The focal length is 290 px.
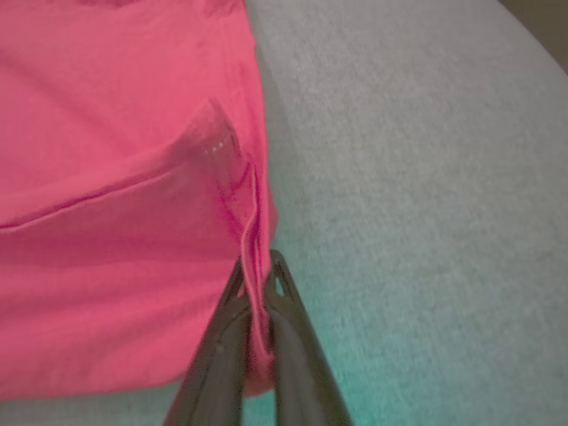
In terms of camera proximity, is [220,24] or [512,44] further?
[512,44]

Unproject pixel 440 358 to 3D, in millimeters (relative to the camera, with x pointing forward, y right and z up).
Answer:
(117, 63, -58)

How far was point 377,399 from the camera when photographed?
10.7 centimetres

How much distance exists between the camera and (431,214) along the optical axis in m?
0.145

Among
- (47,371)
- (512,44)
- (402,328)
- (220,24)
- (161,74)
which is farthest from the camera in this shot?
(512,44)

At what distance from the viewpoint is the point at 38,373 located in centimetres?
8.5

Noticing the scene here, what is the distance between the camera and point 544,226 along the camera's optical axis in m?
0.153

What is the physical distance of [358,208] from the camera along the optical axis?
0.459 feet

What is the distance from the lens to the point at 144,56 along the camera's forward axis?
0.155 metres

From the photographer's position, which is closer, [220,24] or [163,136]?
[163,136]

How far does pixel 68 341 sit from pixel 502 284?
179 millimetres

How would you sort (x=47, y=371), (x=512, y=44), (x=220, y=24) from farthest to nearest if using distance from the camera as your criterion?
1. (x=512, y=44)
2. (x=220, y=24)
3. (x=47, y=371)

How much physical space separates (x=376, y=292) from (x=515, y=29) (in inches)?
10.45

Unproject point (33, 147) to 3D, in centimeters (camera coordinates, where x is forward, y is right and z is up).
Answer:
(12.1, -11.2, 3.0)

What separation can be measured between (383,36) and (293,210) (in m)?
0.146

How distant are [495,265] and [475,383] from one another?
2.10 inches

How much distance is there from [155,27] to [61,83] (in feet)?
0.203

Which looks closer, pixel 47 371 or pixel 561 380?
pixel 47 371

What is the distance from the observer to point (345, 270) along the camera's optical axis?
0.414 feet

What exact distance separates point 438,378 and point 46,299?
0.500 feet

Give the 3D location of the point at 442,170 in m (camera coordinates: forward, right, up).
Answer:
(0.158, 0.081, 0.022)

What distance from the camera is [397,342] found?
0.117 m

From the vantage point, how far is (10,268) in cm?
9.8
